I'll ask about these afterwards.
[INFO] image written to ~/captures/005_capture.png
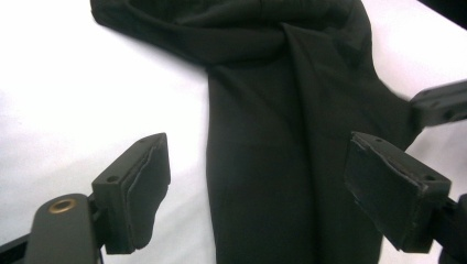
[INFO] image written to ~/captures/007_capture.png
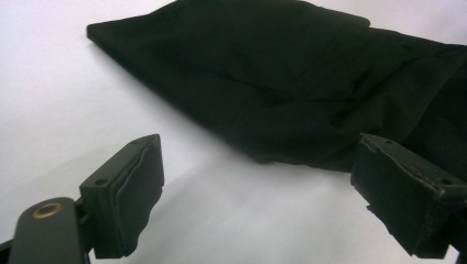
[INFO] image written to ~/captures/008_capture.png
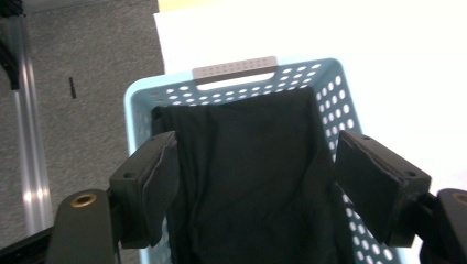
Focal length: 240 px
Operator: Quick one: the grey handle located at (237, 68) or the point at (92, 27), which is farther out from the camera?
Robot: The point at (92, 27).
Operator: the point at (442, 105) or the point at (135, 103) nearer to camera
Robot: The point at (135, 103).
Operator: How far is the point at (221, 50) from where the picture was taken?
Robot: Roughly 12.3 inches.
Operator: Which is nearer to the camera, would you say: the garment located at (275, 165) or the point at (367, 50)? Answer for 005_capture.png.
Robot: The garment located at (275, 165).
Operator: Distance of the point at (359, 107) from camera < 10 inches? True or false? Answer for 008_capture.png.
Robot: True.
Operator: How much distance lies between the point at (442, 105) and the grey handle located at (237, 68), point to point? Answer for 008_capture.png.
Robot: Roughly 11.2 inches.
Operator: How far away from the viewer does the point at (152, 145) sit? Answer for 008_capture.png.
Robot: Roughly 3.4 inches.
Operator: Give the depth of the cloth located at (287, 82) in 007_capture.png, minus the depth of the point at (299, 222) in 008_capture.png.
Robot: -2.9 inches.
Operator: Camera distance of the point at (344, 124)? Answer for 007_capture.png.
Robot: Roughly 6.0 inches.
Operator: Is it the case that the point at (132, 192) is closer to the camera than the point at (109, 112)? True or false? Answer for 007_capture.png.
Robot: True.
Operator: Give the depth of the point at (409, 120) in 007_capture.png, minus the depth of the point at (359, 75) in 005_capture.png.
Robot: -2.7 inches.
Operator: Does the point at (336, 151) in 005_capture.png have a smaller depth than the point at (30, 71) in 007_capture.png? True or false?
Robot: False.
